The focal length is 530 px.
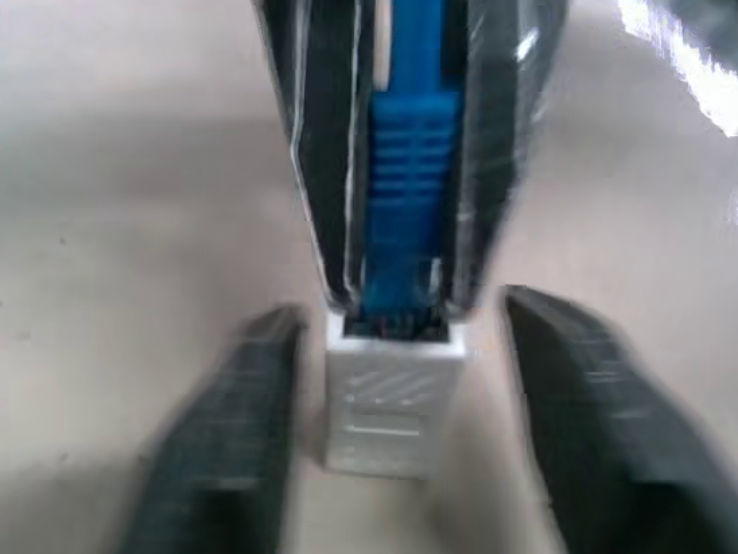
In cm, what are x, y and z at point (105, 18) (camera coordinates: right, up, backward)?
(-9.1, 8.9, -18.0)

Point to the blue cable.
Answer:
[408,165]

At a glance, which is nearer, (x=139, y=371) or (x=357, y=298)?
(x=357, y=298)

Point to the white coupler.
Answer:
[395,394]

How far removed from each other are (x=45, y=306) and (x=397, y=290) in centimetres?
7.8

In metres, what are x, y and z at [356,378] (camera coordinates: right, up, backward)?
(-0.002, -0.016, -0.085)

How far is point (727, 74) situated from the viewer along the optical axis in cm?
19.0

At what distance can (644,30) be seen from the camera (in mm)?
208

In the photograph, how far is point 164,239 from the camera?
4.74 inches

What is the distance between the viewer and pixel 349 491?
0.290ft

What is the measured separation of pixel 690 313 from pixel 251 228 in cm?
10.0

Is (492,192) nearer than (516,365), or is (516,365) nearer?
(492,192)

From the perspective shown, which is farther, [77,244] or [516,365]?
[77,244]

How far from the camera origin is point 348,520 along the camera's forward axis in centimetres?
8.5

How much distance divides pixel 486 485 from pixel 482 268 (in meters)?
0.045

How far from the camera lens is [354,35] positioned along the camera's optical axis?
6.1 centimetres

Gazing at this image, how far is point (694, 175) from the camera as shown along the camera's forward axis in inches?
5.96

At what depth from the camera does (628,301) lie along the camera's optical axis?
0.388 feet
